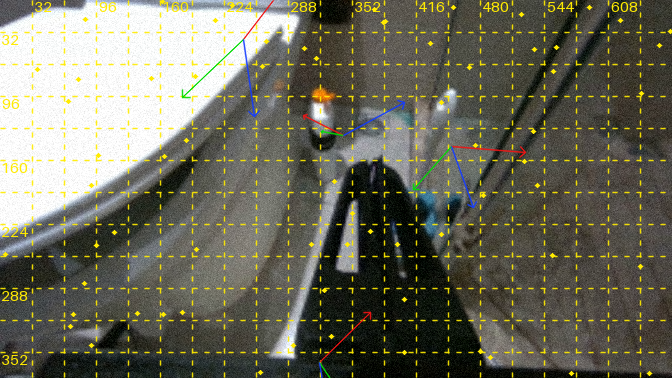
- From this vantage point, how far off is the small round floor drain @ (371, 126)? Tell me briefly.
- Somewhere near 38.1 inches.
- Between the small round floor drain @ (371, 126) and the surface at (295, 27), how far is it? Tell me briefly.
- About 17.7 inches.
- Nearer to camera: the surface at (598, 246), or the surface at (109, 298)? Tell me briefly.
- Should be the surface at (109, 298).
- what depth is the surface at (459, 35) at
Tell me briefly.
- It's roughly 27.6 inches from the lens.
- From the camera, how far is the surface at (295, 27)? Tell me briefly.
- Roughly 22.1 inches from the viewpoint.
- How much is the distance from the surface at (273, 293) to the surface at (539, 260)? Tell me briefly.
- I'd say 22.9 inches.
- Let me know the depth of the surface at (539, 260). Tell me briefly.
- I'd say 28.3 inches.
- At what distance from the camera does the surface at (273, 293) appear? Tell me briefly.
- The depth is 28.6 inches.
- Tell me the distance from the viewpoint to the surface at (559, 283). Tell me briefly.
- 27.2 inches from the camera.
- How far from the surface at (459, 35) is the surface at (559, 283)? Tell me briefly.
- roughly 22.1 inches
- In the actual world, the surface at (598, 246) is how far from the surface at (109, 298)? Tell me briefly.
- Looks like 36.1 inches.
